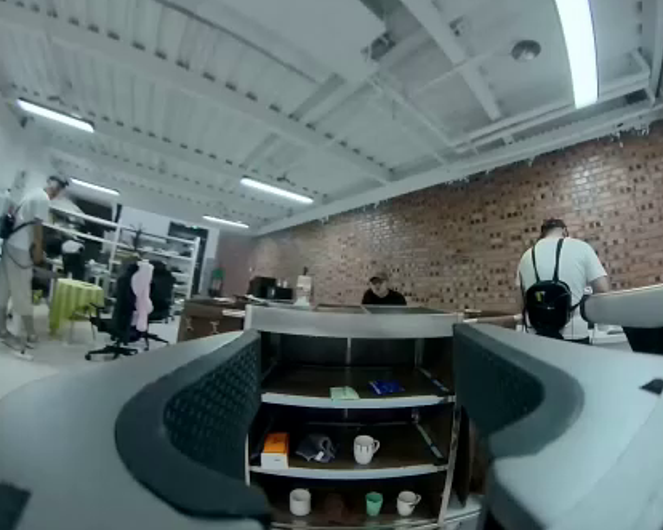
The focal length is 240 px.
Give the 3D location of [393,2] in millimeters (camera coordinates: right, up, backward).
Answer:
(354, 1666, -947)

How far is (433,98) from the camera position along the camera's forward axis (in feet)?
5.879

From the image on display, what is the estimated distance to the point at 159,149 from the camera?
299.6cm

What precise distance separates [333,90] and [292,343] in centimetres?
211.9

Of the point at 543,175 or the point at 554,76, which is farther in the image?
the point at 543,175

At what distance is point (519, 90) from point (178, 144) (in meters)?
4.412

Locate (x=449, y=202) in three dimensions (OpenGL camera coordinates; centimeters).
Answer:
(144.4, 73.1, -267.6)

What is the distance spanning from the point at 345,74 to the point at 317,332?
1.611 meters

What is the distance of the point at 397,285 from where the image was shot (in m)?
3.184

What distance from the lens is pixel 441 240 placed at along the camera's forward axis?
107.49 inches

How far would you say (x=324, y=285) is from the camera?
14.581 feet

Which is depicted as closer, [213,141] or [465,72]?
[465,72]

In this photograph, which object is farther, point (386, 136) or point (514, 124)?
point (386, 136)

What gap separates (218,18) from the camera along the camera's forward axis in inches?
36.64

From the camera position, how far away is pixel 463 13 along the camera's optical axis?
0.905m

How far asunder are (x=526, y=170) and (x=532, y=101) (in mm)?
734

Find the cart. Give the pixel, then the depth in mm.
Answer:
[359,319], 817 mm

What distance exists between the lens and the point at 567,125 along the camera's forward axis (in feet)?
4.942
